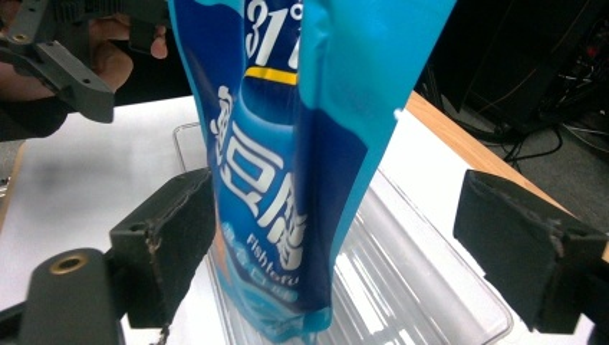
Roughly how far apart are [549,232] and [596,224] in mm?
1517

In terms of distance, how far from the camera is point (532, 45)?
1.198 meters

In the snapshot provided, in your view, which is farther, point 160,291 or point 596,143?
point 596,143

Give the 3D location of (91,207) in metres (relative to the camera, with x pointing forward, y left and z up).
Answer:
(0.313, 0.215, -0.036)

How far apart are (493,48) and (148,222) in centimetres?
157.6

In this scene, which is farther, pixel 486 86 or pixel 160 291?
pixel 486 86

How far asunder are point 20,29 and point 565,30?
1497 millimetres

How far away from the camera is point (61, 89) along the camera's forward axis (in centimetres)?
14.9

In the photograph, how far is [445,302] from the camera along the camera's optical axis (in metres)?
0.265

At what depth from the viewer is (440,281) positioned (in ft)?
0.914

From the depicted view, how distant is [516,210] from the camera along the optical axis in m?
0.072

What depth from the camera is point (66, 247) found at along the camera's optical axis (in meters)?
0.281

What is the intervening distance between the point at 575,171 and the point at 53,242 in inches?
70.21

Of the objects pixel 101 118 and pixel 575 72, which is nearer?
pixel 101 118

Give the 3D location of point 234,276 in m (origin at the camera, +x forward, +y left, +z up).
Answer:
(0.181, 0.040, -0.061)

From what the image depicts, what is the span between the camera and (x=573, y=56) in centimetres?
131.0

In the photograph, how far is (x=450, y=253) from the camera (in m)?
0.300

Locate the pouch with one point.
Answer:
[287, 166]
